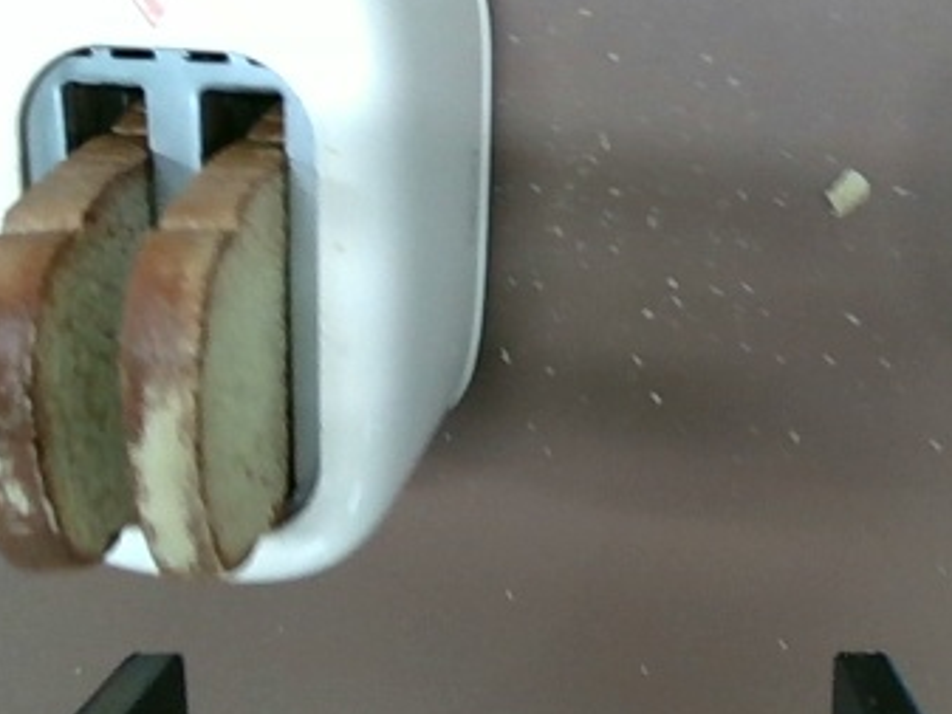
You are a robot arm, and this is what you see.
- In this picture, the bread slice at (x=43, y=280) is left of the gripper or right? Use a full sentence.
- In the photo, the bread slice at (x=43, y=280) is found to the left of the gripper.
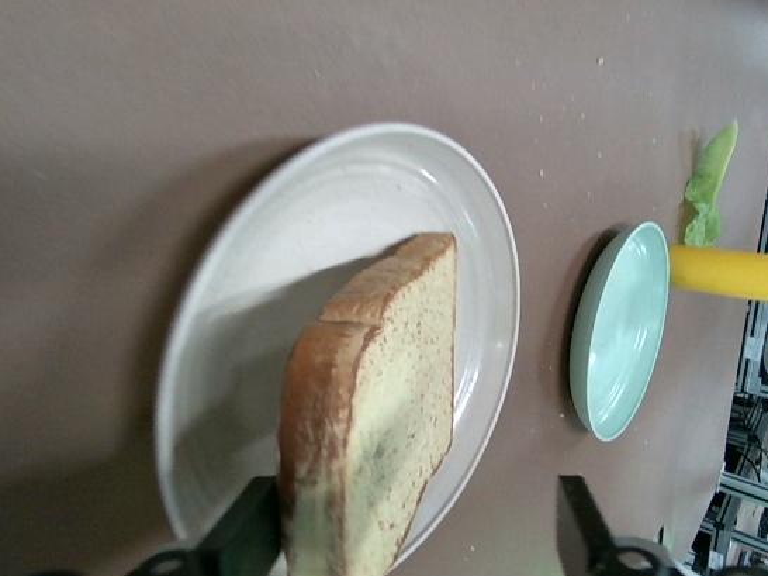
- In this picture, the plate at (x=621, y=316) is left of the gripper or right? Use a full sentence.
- In the photo, the plate at (x=621, y=316) is found to the right of the gripper.
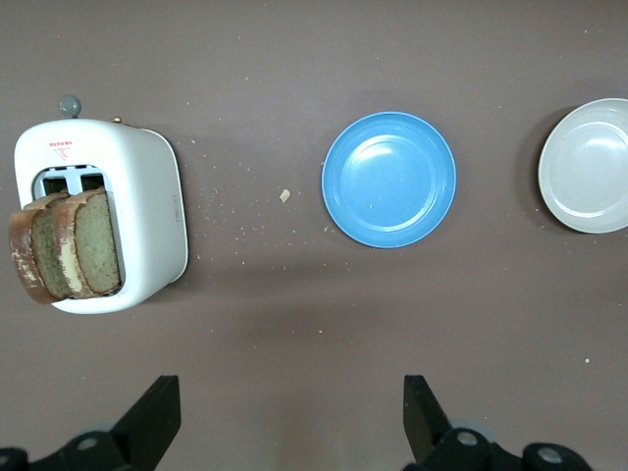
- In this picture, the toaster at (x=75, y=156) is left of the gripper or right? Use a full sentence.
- In the photo, the toaster at (x=75, y=156) is found to the left of the gripper.
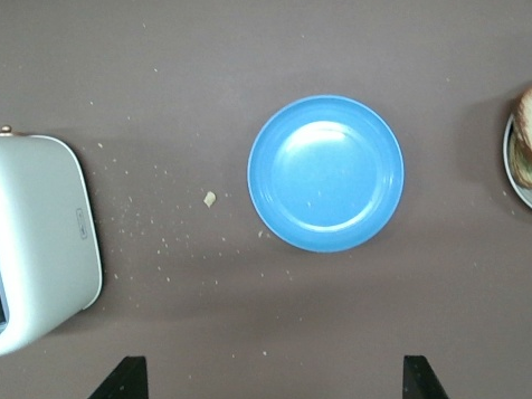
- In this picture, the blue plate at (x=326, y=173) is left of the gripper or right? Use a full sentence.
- In the photo, the blue plate at (x=326, y=173) is found to the right of the gripper.
